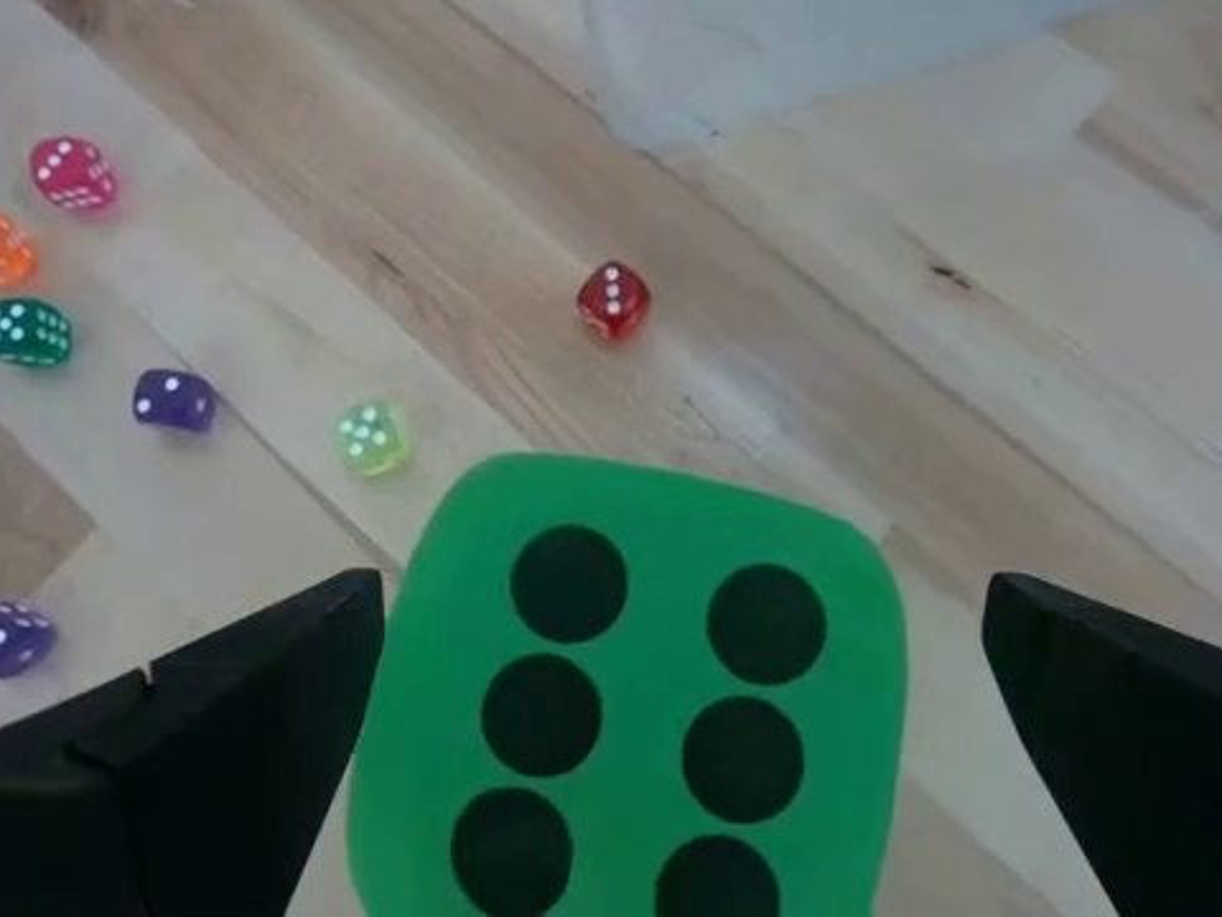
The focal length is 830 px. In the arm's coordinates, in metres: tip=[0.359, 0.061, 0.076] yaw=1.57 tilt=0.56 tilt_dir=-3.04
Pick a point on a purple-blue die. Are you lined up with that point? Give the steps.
Purple-blue die: pixel (6, 635)
Where the gripper would land: (687, 604)
Offset right in the picture ≈ -0.155 m
Offset up in the picture ≈ -0.006 m
Picture right, in the arm's axes = (cos(yaw), sin(yaw)) = (cos(1.57), sin(1.57)) = (0.001, 1.000)
Picture up, in the arm's axes = (-sin(yaw), cos(yaw)) = (-1.000, 0.001)
Move = offset right × picture right + offset up × picture up = -0.155 × (0.001, 1.000) + (-0.006) × (-1.000, 0.001) = (0.006, -0.155) m
Target = tip + move = (0.359, 0.061) + (0.006, -0.155) = (0.365, -0.094) m
Distance to move = √(0.006² + (-0.155)²) = 0.155 m
Lined up (within 0.02 m)? 0.155 ≥ 0.02, so no
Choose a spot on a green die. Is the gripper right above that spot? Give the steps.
Green die: pixel (24, 322)
Where the gripper would land: (687, 604)
Offset right in the picture ≈ -0.160 m
Offset up in the picture ≈ 0.069 m
Picture right, in the arm's axes = (cos(yaw), sin(yaw)) = (cos(1.57), sin(1.57)) = (0.001, 1.000)
Picture up, in the arm's axes = (-sin(yaw), cos(yaw)) = (-1.000, 0.001)
Move = offset right × picture right + offset up × picture up = -0.160 × (0.001, 1.000) + 0.069 × (-1.000, 0.001) = (-0.069, -0.160) m
Target = tip + move = (0.359, 0.061) + (-0.069, -0.160) = (0.290, -0.099) m
Distance to move = √((-0.069)² + (-0.160)²) = 0.174 m
Lined up (within 0.02 m)? 0.174 ≥ 0.02, so no
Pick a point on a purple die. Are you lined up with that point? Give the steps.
Purple die: pixel (176, 398)
Where the gripper would land: (687, 604)
Offset right in the picture ≈ -0.119 m
Offset up in the picture ≈ 0.049 m
Picture right, in the arm's axes = (cos(yaw), sin(yaw)) = (cos(1.57), sin(1.57)) = (0.001, 1.000)
Picture up, in the arm's axes = (-sin(yaw), cos(yaw)) = (-1.000, 0.001)
Move = offset right × picture right + offset up × picture up = -0.119 × (0.001, 1.000) + 0.049 × (-1.000, 0.001) = (-0.049, -0.119) m
Target = tip + move = (0.359, 0.061) + (-0.049, -0.119) = (0.310, -0.058) m
Distance to move = √((-0.049)² + (-0.119)²) = 0.129 m
Lined up (within 0.02 m)? 0.129 ≥ 0.02, so no
